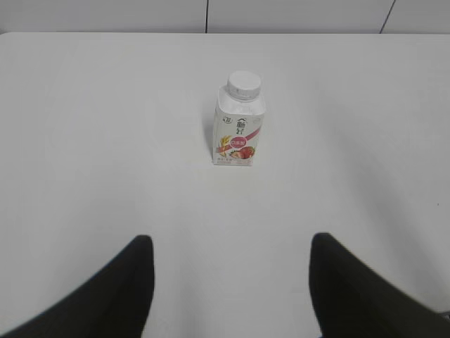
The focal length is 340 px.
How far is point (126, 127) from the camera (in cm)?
49.9
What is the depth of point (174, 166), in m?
0.458
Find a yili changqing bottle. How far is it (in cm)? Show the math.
Location: (239, 127)
Opposite edges: (232, 165), (245, 71)
Span in pixels = sqrt((245 - 232)^2 + (165 - 71)^2) = 95 px
Real span: about 12.4 cm
Depth = focal length * real span / span in pixels = 340 * 12.4 / 95 = 44.4 cm
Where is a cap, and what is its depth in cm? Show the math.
Location: (243, 84)
Opposite edges: (226, 83), (260, 87)
Span in pixels = sqrt((260 - 226)^2 + (87 - 83)^2) = 34 px
Real span: about 3.9 cm
Depth = focal length * real span / span in pixels = 340 * 3.9 / 34 = 39.0 cm
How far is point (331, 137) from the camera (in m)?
0.523
